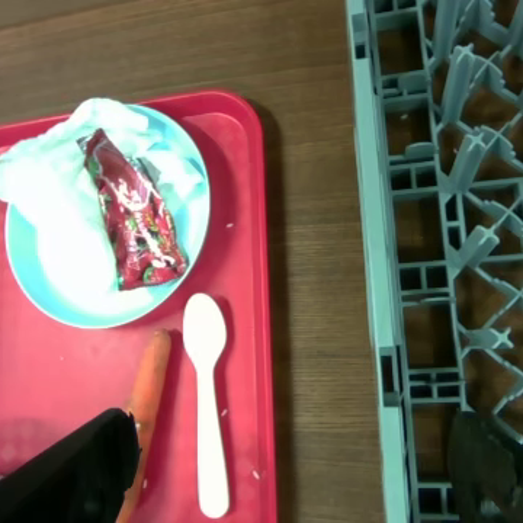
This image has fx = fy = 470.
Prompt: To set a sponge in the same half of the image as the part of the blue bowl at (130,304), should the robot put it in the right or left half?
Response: left

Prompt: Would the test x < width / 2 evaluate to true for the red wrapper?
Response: yes

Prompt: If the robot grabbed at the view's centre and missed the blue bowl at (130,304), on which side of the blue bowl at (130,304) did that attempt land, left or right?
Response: right

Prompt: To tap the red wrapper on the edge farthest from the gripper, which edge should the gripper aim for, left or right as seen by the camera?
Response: left

